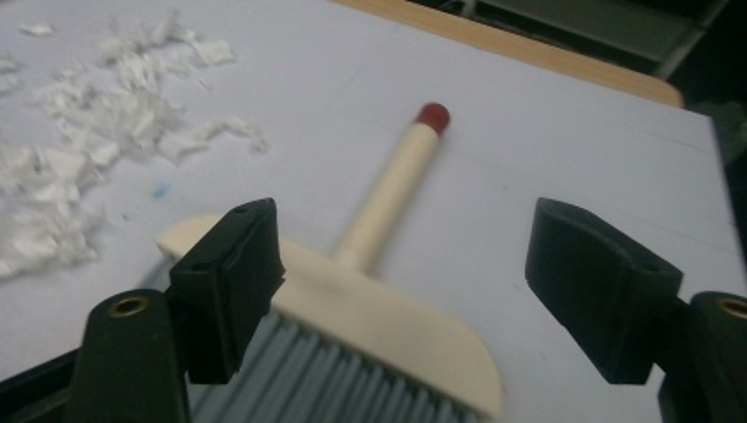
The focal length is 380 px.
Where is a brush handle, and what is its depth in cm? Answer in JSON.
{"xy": [369, 230], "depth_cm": 21.1}
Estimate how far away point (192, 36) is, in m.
0.314
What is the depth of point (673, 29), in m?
1.263
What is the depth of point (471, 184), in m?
0.246
